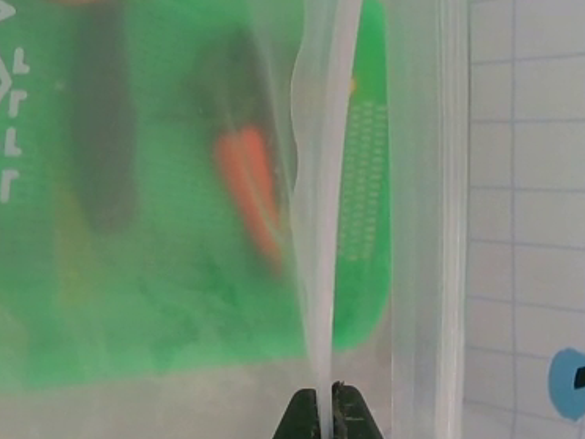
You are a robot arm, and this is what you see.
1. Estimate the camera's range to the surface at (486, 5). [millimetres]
698 millimetres
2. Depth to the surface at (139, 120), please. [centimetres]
40.3 centimetres
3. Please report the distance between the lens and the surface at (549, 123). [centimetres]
67.2 centimetres
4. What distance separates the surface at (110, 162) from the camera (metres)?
0.390 metres
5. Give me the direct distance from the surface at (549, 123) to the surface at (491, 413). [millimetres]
356 millimetres
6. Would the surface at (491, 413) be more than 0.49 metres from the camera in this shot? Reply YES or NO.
YES
